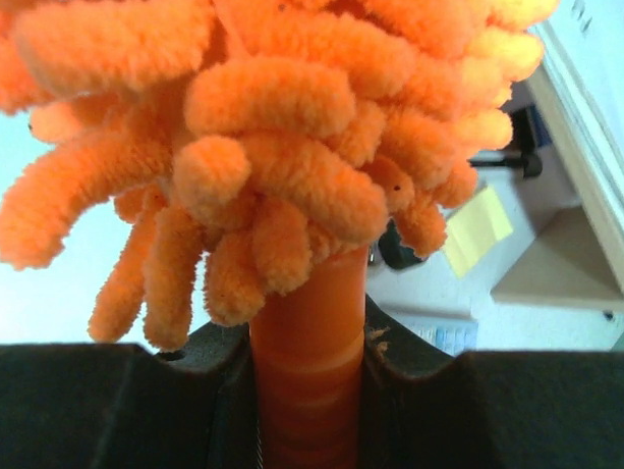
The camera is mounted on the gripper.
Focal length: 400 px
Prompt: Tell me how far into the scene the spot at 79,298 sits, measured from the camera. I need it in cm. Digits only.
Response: 22.3

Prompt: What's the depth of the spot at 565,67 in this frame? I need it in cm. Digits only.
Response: 21.6

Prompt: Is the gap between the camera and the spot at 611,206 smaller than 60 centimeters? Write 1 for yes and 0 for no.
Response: 1

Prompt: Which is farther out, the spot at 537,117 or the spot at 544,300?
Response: spot at 537,117

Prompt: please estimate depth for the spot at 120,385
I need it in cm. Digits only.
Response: 3.3

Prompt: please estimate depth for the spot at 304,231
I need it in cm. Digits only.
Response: 5.9

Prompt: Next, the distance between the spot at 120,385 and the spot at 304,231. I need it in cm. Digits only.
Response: 3.2

